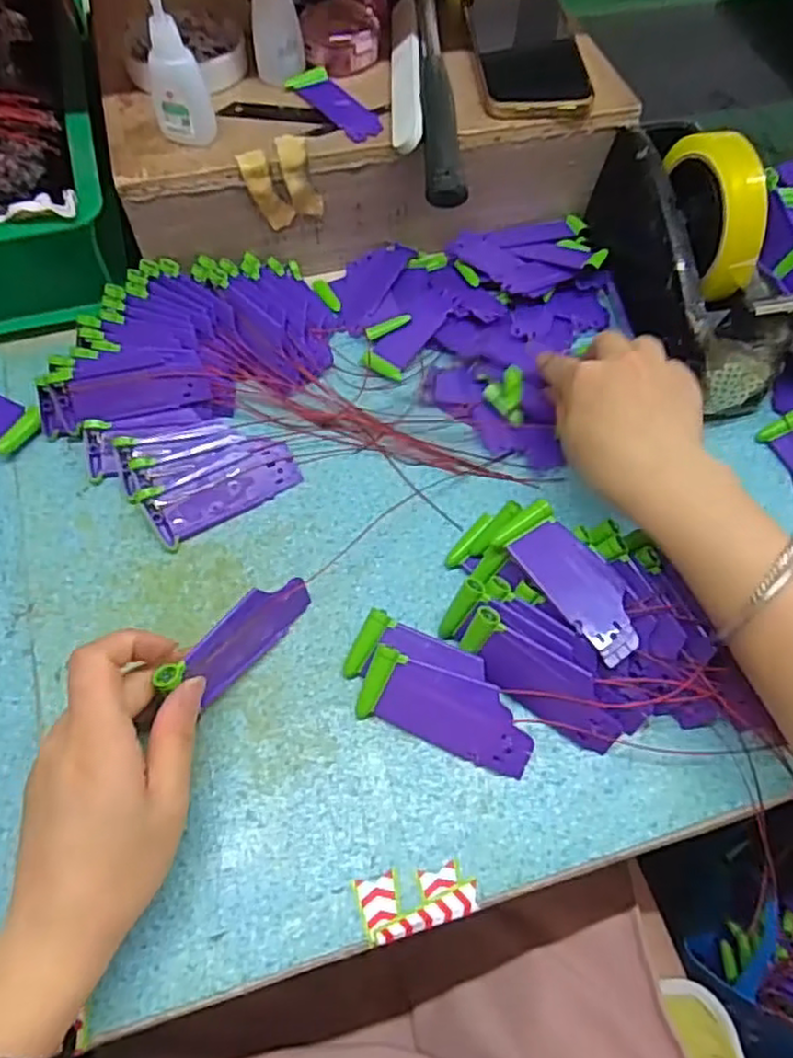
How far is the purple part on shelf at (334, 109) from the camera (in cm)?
45.1
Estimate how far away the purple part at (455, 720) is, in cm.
34.5
